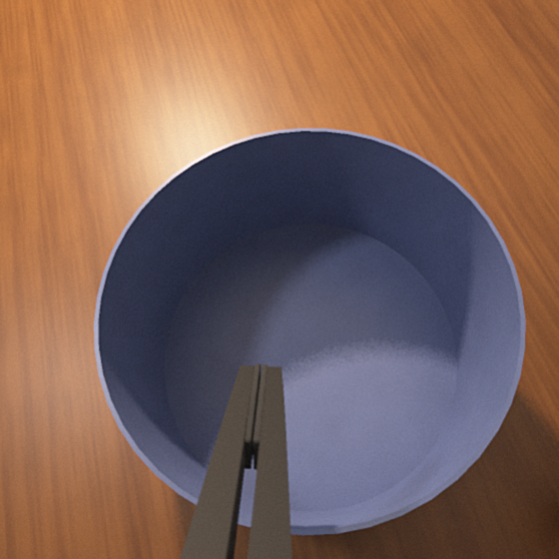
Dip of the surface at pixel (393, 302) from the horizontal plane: 0 degrees
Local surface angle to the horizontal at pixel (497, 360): 90 degrees
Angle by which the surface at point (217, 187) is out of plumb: 0 degrees
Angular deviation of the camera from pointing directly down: 24 degrees
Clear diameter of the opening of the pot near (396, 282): 0.19 m
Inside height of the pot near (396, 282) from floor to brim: 0.09 m
